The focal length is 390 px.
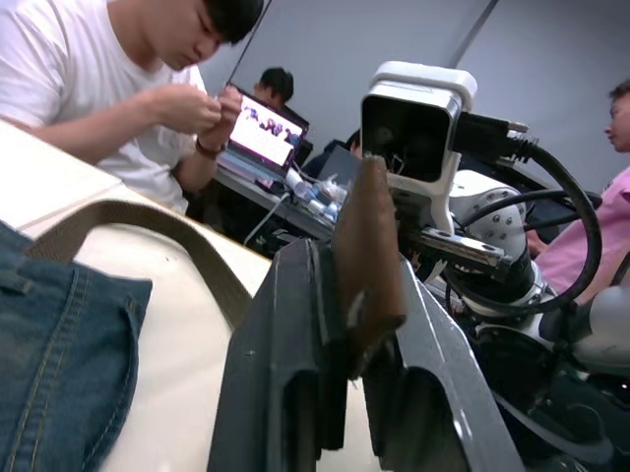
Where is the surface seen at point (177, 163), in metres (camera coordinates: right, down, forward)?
(-0.329, -0.170, 0.924)

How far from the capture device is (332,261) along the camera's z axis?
0.074 m

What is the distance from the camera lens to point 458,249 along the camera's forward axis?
0.665 feet

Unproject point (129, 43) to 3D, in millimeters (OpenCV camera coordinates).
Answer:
(-367, -377, 755)

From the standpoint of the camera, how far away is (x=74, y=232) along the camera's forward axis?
0.350 meters

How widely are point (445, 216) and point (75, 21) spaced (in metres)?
0.794

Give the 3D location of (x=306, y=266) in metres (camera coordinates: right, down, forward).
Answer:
(-0.002, 0.006, 0.073)

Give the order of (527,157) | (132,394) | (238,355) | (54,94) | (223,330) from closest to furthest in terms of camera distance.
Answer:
(238,355) → (527,157) → (132,394) → (223,330) → (54,94)

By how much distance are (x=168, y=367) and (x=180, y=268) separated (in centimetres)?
14.3

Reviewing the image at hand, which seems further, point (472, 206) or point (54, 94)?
point (54, 94)

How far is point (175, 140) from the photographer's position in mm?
870

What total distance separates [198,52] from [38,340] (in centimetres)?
67.9

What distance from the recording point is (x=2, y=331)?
22.7 centimetres

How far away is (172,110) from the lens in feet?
2.300

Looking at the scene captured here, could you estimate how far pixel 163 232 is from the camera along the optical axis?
1.471ft

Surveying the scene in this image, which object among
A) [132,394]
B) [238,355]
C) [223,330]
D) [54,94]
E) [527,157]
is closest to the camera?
[238,355]

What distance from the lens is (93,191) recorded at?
450 mm

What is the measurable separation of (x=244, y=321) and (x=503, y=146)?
0.473 feet

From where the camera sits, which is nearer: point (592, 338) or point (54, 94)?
point (592, 338)

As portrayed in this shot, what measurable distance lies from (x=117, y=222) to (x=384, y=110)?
0.348 m

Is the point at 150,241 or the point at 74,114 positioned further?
the point at 74,114

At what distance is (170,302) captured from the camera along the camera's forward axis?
1.152 feet

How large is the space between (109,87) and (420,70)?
30.05 inches
